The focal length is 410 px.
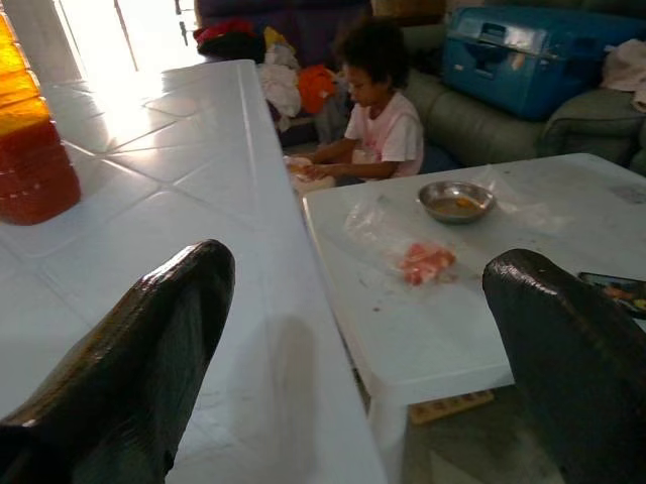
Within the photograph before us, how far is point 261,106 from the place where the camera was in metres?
0.524

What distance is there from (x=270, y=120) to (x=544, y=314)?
44.0 centimetres

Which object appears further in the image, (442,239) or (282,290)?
(442,239)

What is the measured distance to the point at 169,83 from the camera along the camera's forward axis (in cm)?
66.1

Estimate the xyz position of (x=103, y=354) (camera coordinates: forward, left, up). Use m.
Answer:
(0.060, 0.032, -0.017)

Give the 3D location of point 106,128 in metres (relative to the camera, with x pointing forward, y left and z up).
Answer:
(0.470, 0.251, 0.127)

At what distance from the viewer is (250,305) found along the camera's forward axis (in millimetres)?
201

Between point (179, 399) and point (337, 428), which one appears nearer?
point (179, 399)

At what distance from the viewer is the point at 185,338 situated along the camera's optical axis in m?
0.075

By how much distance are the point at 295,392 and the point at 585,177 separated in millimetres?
946

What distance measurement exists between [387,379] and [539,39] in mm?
1056

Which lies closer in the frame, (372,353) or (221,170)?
(221,170)

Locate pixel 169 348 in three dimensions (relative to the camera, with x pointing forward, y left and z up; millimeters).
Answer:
(68, 26, -18)

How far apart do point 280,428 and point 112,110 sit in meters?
0.529

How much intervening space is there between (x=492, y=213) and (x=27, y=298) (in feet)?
2.460

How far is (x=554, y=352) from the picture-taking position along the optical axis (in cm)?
7.4

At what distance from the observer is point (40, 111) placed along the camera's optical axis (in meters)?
0.285

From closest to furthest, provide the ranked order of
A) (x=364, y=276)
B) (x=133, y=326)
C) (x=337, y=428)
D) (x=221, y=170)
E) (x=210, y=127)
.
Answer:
(x=133, y=326), (x=337, y=428), (x=221, y=170), (x=210, y=127), (x=364, y=276)

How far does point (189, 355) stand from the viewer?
3.01 inches

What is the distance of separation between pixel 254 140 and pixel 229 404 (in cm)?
31.6

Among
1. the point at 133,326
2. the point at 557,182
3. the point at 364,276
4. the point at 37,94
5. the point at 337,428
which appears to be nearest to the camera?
the point at 133,326

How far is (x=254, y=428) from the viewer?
0.470 ft

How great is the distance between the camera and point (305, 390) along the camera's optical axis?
0.513 ft
